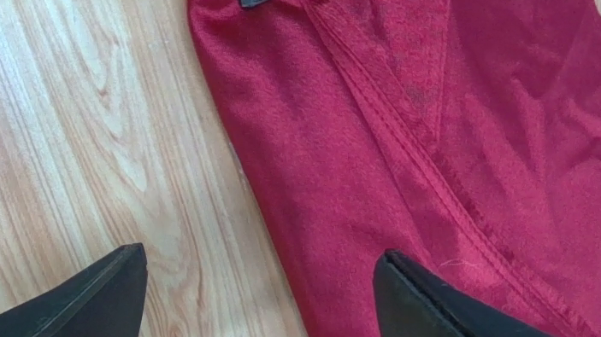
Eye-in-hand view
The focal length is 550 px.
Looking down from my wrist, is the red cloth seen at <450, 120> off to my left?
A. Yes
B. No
B
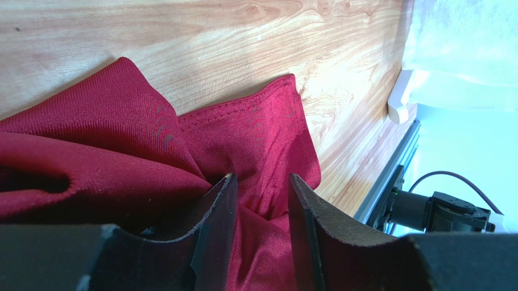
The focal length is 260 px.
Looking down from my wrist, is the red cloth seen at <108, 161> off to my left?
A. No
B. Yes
B
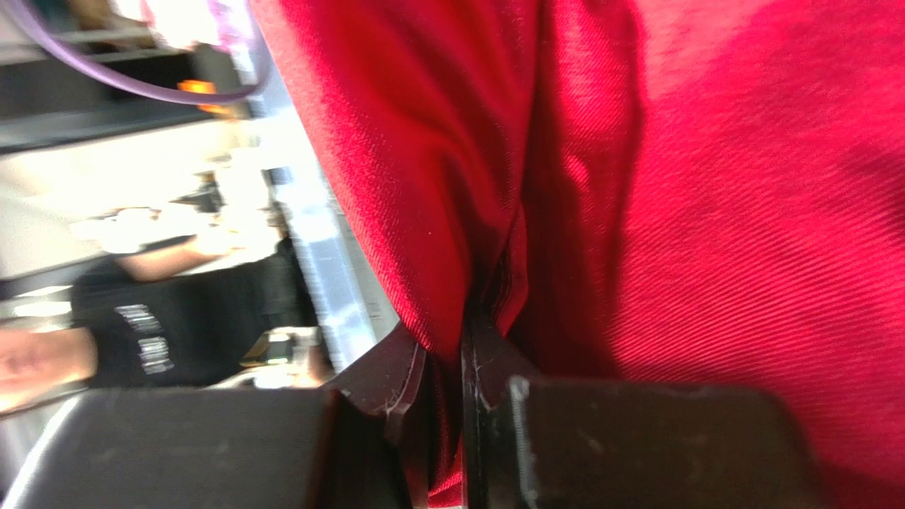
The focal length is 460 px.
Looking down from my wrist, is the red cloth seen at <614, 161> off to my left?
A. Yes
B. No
B
